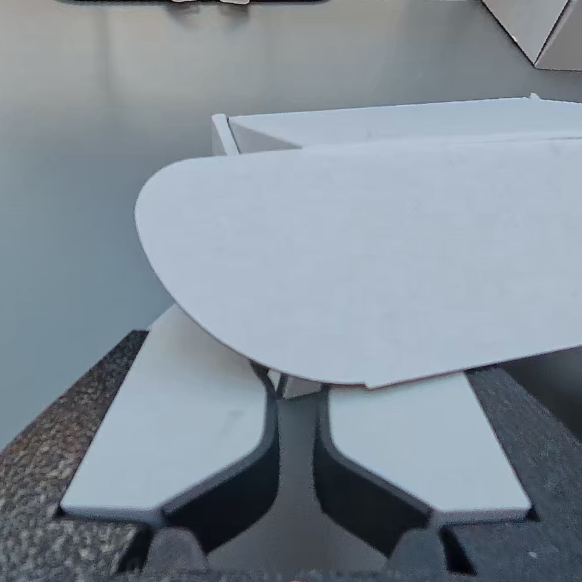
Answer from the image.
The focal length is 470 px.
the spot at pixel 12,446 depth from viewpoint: 2.8 in
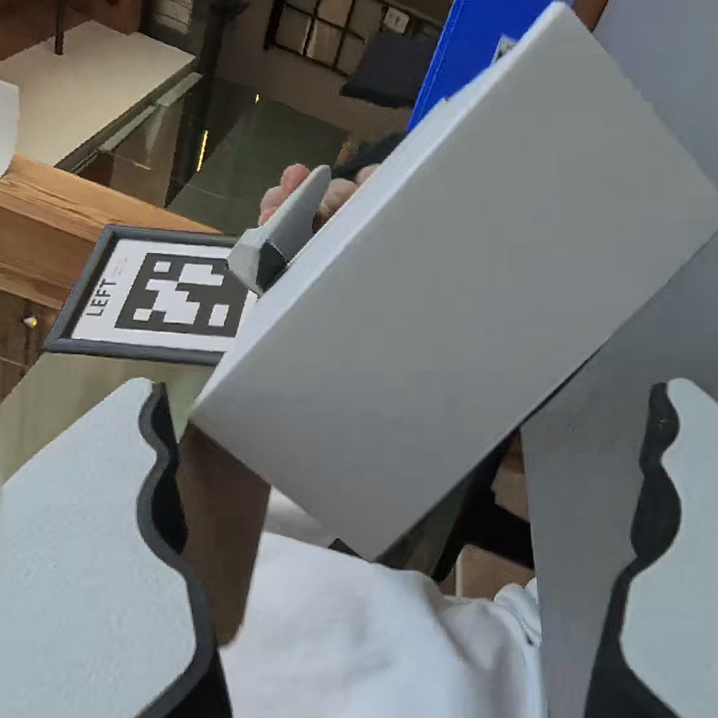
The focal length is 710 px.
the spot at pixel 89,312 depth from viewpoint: 36.3 in
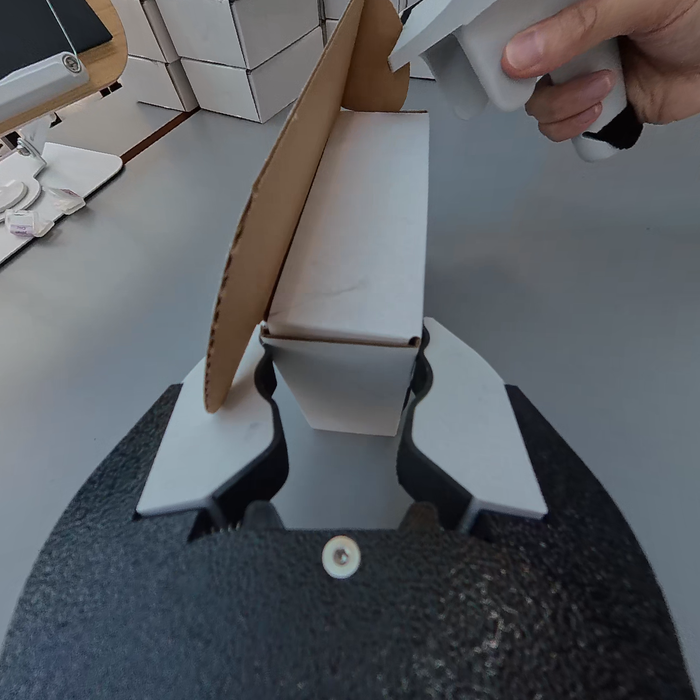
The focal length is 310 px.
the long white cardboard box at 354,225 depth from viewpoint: 4.7 in
